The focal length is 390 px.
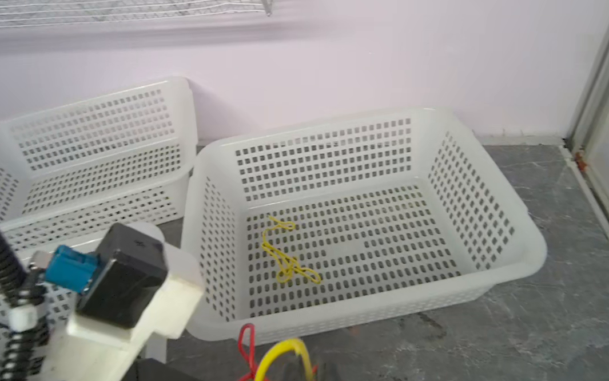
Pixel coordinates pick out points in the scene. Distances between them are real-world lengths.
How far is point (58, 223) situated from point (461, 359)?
0.482m

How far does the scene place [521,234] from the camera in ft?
1.241

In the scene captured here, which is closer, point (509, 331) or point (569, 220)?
point (509, 331)

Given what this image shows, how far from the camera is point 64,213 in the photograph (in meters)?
0.466

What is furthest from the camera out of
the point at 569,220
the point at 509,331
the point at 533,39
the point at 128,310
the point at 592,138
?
the point at 592,138

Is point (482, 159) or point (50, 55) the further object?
point (50, 55)

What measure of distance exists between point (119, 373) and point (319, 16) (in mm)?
512

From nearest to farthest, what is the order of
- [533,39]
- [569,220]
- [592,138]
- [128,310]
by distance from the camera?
1. [128,310]
2. [569,220]
3. [533,39]
4. [592,138]

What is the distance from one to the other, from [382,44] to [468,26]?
0.400ft

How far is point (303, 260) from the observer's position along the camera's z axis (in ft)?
1.634

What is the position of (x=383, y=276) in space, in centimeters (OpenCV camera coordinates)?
(9.6, 9.6, 47.5)

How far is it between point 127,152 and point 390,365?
54.7 cm

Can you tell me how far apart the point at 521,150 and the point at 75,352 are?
624mm

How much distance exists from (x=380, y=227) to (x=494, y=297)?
151 millimetres

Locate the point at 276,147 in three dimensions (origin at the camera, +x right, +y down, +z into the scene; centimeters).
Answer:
(-3.8, -5.7, 52.9)

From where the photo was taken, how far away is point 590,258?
1.518 ft

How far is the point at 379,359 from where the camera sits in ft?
1.359

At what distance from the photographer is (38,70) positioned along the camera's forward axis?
68.1 cm

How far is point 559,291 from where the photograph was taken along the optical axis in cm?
44.0

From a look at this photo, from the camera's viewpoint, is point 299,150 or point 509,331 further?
point 299,150

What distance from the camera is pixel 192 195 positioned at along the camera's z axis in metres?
0.454

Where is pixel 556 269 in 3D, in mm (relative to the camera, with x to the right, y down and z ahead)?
(296, 85, 457)

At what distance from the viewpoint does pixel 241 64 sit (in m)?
0.623
